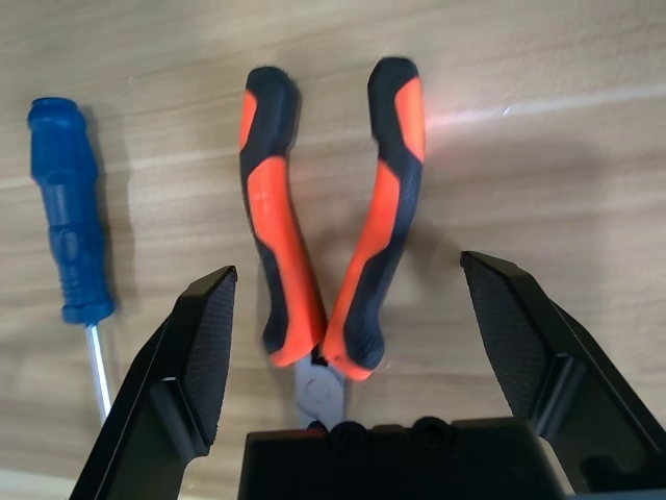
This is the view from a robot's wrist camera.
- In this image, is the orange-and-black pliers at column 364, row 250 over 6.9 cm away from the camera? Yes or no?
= yes
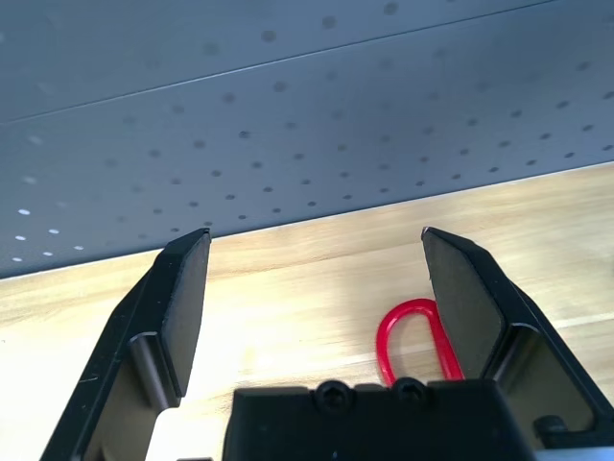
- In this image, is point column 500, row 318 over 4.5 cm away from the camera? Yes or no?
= yes
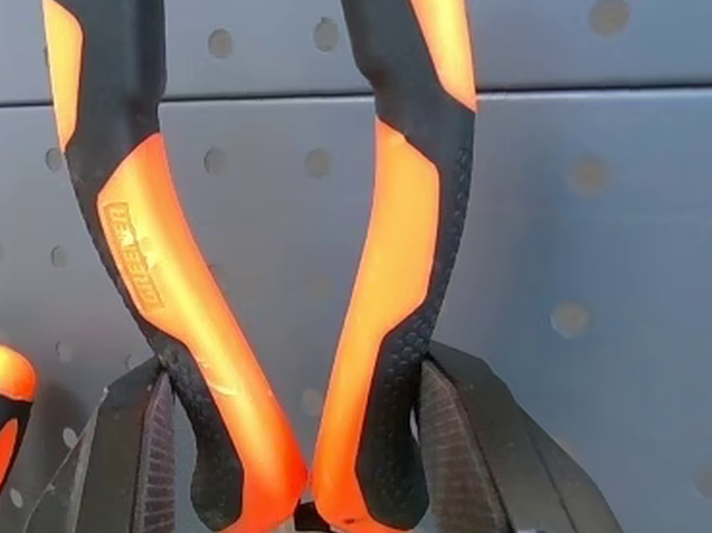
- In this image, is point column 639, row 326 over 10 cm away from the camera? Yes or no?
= yes
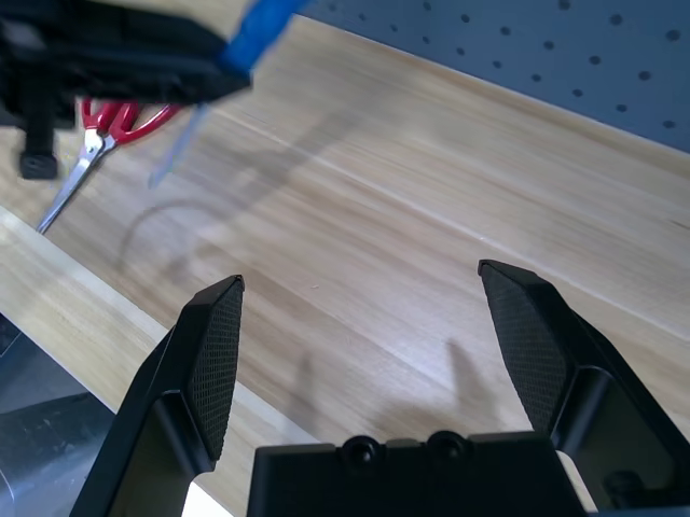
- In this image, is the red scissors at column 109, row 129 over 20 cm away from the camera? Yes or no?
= yes
